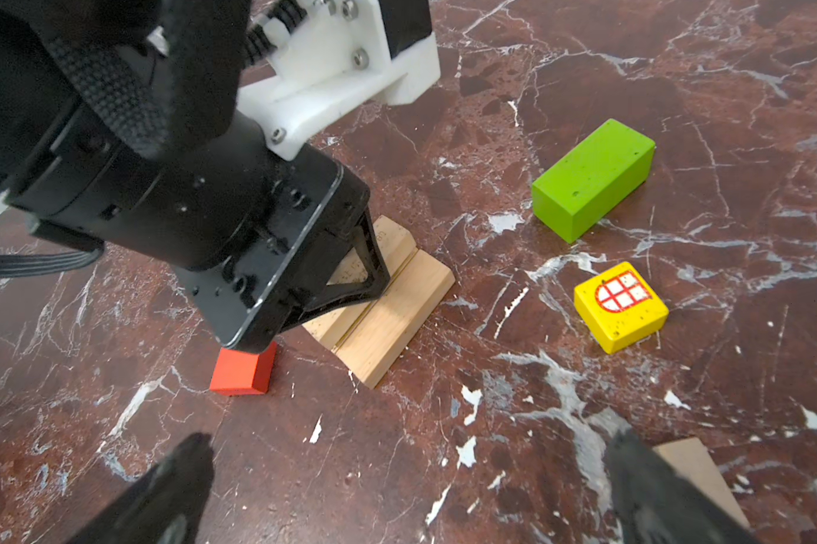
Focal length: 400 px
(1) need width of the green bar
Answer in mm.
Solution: 38
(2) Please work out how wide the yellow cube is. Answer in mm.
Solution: 32
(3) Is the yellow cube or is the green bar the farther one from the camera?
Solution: green bar
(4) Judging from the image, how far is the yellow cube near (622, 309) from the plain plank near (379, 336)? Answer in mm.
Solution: 122
